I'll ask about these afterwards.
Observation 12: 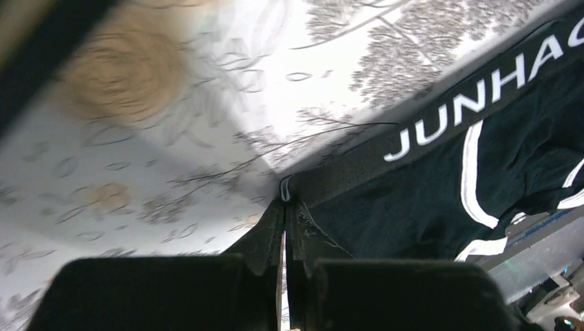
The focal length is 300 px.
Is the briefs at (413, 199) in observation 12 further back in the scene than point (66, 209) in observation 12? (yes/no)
Yes.
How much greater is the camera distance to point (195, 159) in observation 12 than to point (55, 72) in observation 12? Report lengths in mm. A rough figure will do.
Just about 35 mm.
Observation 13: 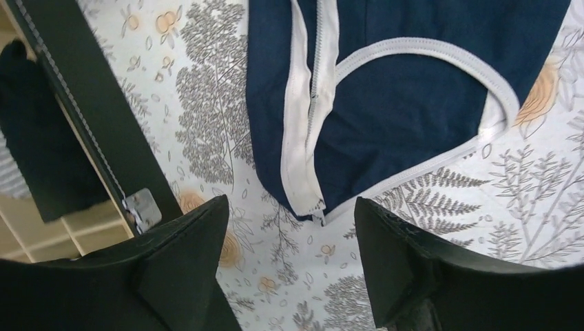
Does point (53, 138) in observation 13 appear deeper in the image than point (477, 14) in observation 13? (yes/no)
Yes.
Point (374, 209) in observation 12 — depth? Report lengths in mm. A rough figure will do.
Approximately 175 mm.
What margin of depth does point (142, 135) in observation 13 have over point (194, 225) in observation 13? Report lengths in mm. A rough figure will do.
132 mm farther.
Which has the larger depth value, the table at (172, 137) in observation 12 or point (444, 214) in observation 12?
Looks like point (444, 214) in observation 12.
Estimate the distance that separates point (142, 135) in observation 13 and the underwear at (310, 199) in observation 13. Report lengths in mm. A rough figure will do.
That's roughly 147 mm.
